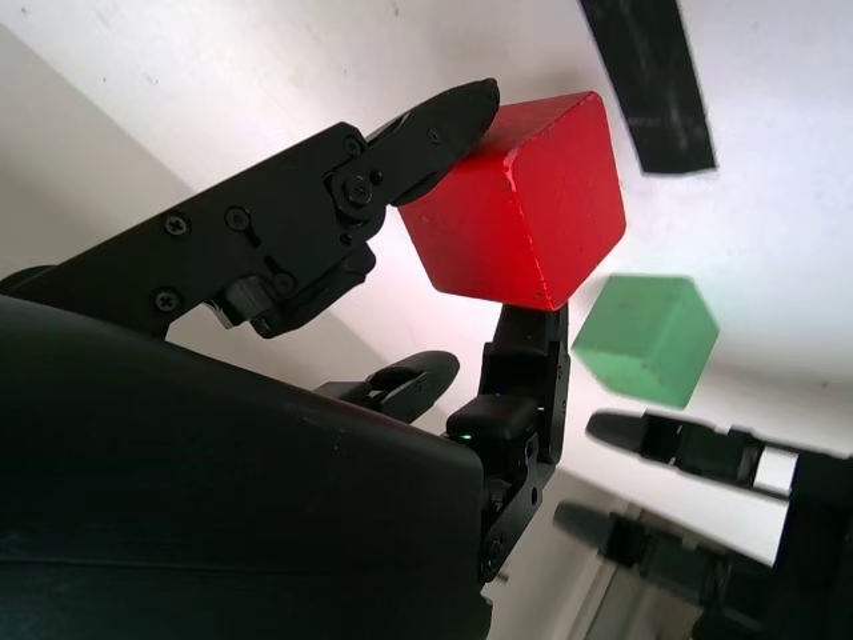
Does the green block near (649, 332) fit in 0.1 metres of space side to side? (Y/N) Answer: Y
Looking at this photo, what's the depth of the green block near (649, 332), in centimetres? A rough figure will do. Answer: The green block near (649, 332) sits about 25 centimetres away.
